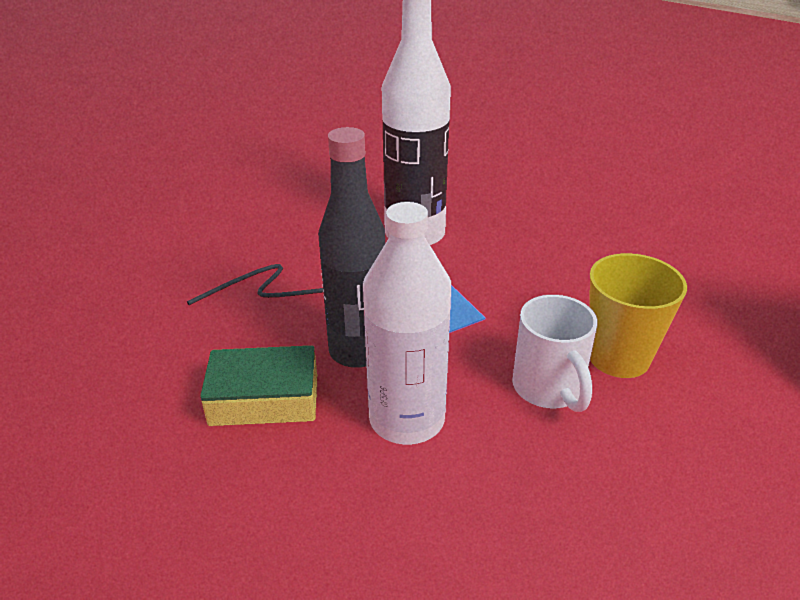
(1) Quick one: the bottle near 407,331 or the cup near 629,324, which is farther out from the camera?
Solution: the cup
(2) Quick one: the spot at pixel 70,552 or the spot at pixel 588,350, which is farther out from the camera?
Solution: the spot at pixel 588,350
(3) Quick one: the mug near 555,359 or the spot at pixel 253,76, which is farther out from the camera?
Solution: the spot at pixel 253,76
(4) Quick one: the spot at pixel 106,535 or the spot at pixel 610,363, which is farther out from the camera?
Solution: the spot at pixel 610,363
